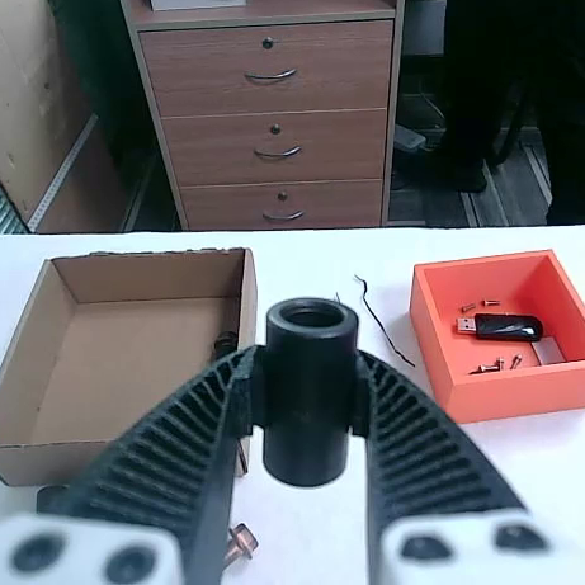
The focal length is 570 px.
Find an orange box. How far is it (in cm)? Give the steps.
Location: (529, 283)
Endpoints: (502, 255), (522, 414)
Span in the image = √((522 − 502)² + (414 − 255)²) = 160 px
True span ≈ 10.9 cm
Distance = focal length × true span / span in the image = 570 × 10.9 / 160 = 38.8 cm
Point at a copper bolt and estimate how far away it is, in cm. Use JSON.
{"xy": [241, 546], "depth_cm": 30.8}
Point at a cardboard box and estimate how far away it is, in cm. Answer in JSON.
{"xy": [114, 330], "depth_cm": 43.0}
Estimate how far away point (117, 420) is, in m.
0.377
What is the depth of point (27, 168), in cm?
118.5
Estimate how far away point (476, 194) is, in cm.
150.6
